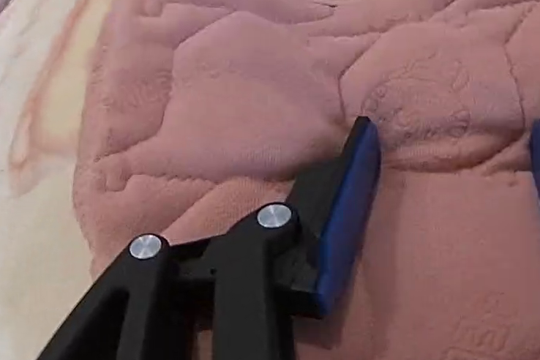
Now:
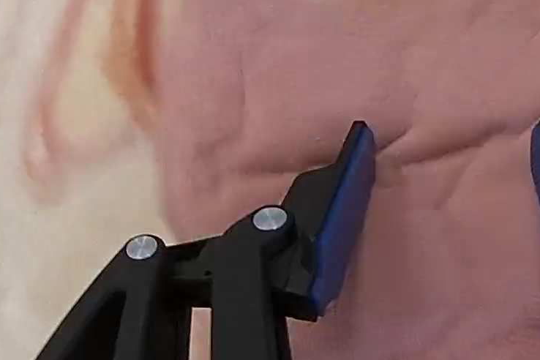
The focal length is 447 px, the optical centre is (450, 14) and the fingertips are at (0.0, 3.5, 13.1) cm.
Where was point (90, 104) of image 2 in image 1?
[79, 99]
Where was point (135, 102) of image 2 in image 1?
[125, 96]
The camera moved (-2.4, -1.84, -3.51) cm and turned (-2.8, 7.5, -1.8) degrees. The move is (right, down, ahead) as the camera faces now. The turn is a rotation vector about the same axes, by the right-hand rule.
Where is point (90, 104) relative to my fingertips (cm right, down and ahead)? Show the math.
In image 1: (79, 99)
Lens distortion: too large to triangulate
Depth ≈ 18.7 cm
Right of the camera ≈ -20.3 cm
Down from the camera ≈ 5.1 cm
Offset = (right, down, depth) - fingertips = (-20.3, 5.1, 18.7) - (0.0, 3.5, 13.1) = (-20.3, 1.6, 5.6) cm
Would closing now pinch that exact spot? no
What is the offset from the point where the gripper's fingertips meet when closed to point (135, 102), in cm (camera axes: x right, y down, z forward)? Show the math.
In image 1: (125, 96)
Lens distortion: too large to triangulate
Depth ≈ 19.3 cm
Right of the camera ≈ -17.0 cm
Down from the camera ≈ 4.8 cm
Offset = (right, down, depth) - fingertips = (-17.0, 4.8, 19.3) - (0.0, 3.5, 13.1) = (-17.0, 1.3, 6.2) cm
Would closing now pinch that exact spot? no
